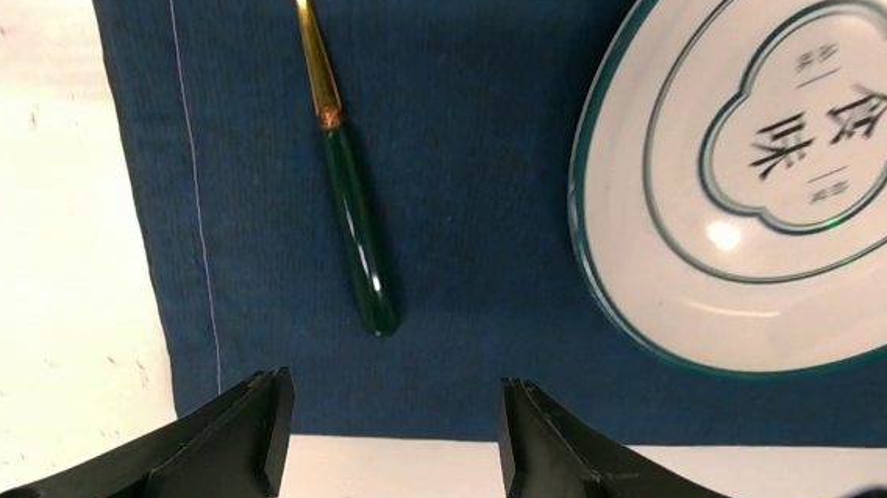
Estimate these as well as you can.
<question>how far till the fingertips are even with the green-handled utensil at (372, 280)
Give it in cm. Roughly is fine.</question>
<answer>7 cm</answer>
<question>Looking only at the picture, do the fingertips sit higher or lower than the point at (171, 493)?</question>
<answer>higher</answer>
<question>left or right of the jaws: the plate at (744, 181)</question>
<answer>right</answer>
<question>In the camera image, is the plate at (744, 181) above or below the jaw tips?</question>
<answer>above</answer>
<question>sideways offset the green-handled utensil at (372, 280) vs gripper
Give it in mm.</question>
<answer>10 mm left</answer>
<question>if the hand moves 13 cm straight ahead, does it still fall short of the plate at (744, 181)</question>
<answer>no</answer>
